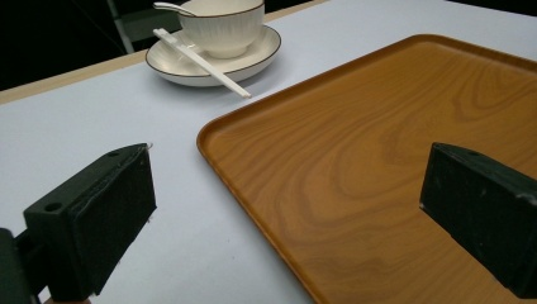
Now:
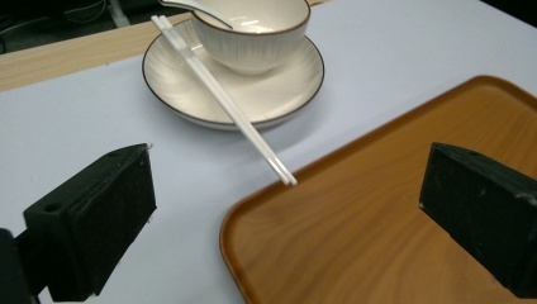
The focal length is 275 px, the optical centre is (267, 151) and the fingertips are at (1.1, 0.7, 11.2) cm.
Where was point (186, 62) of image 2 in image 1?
[177, 49]
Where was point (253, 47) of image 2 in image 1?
[221, 26]
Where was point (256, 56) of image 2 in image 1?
[225, 33]
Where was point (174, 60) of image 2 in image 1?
[171, 56]
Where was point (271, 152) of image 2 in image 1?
[239, 87]
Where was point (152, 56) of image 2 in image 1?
[154, 52]
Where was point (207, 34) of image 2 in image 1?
[189, 26]
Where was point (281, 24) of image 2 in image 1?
[241, 10]
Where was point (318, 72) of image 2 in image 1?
[276, 43]
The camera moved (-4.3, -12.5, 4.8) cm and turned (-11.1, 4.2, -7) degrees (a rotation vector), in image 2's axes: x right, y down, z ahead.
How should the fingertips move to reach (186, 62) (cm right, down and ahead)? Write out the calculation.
Same point in image 1: (177, 49)
Lens distortion: small
Without the rotation = (177, 49) rotated by (11.1, -4.2, 7) degrees = (162, -35)
Shift in y = -35 - 62 = -97 px
Pixels from centre = -35 - 151 = -186 px
Depth = (focal length * move down - pixels from centre * move ahead) / shift = (275 * (-12.5) - (-186) * 4.8) / (-97) = (-3437.5 - (-892.8)) / (-97) = -2544.7 / (-97) = 26.2 cm
Right of the camera = (x - centre x) * depth / focal length = (186 - 267) * 26.2 / 275 = -7.7 cm
Down from the camera = (y - centre y) * depth / focal length = (62 - 151) * 26.2 / 275 = -8.5 cm
From the fingertips = (right, down, depth) - fingertips = (-7.7, -8.5, 26.2) - (1.1, 0.7, 11.2) = (-8.8, -9.2, 15.0) cm
If I closed now, would that point be between the fingertips? no
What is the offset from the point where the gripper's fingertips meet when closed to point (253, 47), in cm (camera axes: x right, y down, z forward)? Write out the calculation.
Same point in image 1: (221, 26)
Lens distortion: small
Without the rotation = (221, 26) rotated by (11.1, -4.2, 7) degrees = (214, -55)
Shift in y = -55 - 47 = -102 px
Pixels from centre = -55 - 151 = -206 px
Depth = (focal length * move down - pixels from centre * move ahead) / shift = (275 * (-12.5) - (-206) * 4.8) / (-102) = (-3437.5 - (-988.8)) / (-102) = -2448.7 / (-102) = 24.0 cm
Right of the camera = (x - centre x) * depth / focal length = (253 - 267) * 24.0 / 275 = -1.2 cm
Down from the camera = (y - centre y) * depth / focal length = (47 - 151) * 24.0 / 275 = -9.1 cm
From the fingertips = (right, down, depth) - fingertips = (-1.2, -9.1, 24.0) - (1.1, 0.7, 11.2) = (-2.3, -9.8, 12.8) cm
If I closed now, would that point be between the fingertips? no
